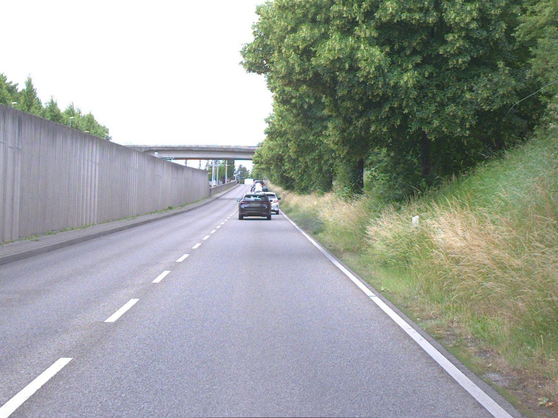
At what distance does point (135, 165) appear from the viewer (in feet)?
180

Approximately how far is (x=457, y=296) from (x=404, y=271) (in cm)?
443

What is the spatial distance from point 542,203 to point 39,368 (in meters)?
9.70

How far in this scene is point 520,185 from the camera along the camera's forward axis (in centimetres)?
2144

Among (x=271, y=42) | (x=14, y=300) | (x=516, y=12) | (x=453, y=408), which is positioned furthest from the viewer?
(x=271, y=42)

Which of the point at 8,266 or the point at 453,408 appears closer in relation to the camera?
the point at 453,408

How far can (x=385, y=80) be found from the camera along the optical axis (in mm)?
26306

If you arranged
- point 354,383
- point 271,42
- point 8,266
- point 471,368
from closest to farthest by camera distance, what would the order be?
point 354,383 < point 471,368 < point 8,266 < point 271,42

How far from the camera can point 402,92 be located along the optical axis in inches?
1043

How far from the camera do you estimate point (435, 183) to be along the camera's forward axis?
27.8m

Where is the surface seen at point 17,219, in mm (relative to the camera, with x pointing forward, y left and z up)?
(29573, 6468, -250)

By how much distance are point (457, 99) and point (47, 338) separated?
52.9 feet

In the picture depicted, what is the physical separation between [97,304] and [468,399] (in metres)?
8.05

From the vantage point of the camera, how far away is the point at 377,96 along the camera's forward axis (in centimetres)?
2701

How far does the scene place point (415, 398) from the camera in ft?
29.4

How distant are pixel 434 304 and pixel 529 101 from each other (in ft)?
52.1

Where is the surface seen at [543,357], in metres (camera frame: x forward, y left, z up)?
(10.78, -2.38, -1.34)

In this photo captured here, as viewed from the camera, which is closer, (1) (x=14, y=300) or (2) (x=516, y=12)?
(1) (x=14, y=300)

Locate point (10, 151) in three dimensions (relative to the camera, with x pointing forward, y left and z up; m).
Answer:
(28.26, 6.35, 1.35)

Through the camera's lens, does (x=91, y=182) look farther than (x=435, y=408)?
Yes

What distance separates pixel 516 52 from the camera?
89.8 feet

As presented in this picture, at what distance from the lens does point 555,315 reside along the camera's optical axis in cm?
1192

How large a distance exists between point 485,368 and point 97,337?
412 cm
